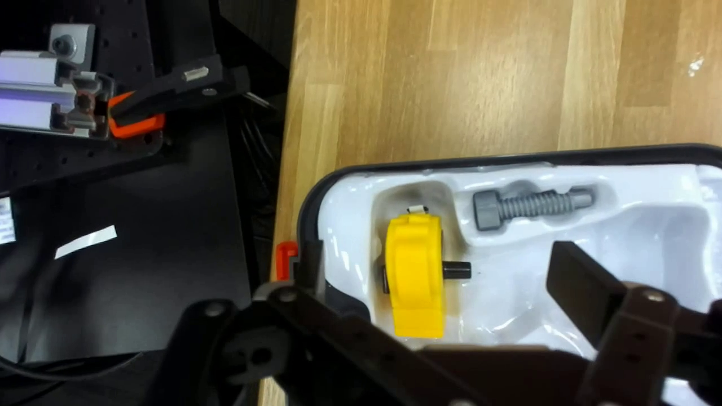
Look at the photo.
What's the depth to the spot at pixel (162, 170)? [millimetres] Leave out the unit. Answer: 293
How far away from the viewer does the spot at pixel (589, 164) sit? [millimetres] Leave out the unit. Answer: 192
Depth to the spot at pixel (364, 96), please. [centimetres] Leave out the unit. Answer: 26.1
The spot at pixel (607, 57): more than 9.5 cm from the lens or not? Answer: Yes
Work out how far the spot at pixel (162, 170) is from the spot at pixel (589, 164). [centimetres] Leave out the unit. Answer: 26.6
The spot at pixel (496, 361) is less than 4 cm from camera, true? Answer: No
